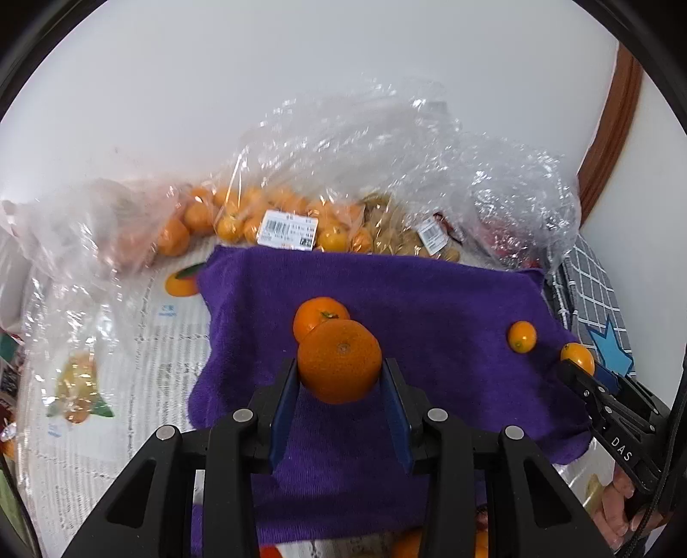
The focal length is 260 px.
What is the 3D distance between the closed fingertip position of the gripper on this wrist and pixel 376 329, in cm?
9.8

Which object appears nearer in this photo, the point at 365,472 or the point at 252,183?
the point at 365,472

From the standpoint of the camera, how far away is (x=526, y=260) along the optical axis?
11.40 inches

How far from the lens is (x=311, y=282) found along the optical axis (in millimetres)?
223

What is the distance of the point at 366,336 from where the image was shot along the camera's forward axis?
119 mm

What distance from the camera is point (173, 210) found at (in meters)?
0.22

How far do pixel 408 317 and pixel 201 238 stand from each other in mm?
236

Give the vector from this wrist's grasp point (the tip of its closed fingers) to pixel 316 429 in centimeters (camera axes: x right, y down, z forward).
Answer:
(-1.5, 5.4, 3.2)

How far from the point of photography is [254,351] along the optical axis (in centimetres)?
18.4

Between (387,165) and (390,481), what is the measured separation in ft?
1.01

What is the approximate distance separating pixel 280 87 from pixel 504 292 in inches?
13.81

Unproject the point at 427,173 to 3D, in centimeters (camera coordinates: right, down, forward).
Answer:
(10.4, -14.6, 27.4)

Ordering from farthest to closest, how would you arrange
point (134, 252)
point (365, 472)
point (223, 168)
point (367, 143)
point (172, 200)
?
point (367, 143)
point (223, 168)
point (172, 200)
point (134, 252)
point (365, 472)

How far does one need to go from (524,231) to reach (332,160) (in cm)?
25.9

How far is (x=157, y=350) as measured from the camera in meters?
0.18

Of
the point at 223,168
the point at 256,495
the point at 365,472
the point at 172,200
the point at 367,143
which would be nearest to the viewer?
the point at 256,495

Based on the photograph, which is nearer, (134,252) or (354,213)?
(134,252)

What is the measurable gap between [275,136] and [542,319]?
360 mm

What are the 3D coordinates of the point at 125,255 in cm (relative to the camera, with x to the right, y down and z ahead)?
(-18.7, -3.7, 17.3)

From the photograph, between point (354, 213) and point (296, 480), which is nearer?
point (296, 480)

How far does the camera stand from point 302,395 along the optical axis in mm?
176

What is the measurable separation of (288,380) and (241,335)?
0.09m

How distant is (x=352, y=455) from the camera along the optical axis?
155 mm

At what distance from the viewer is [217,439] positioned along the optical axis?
63 millimetres

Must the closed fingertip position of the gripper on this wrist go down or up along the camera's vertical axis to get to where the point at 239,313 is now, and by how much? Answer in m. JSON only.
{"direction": "up", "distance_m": 0.023}

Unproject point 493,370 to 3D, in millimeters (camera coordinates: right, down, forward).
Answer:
(147, 69, 214)

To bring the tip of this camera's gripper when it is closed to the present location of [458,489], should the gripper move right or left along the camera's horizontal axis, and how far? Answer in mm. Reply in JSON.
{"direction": "right", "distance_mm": 29}
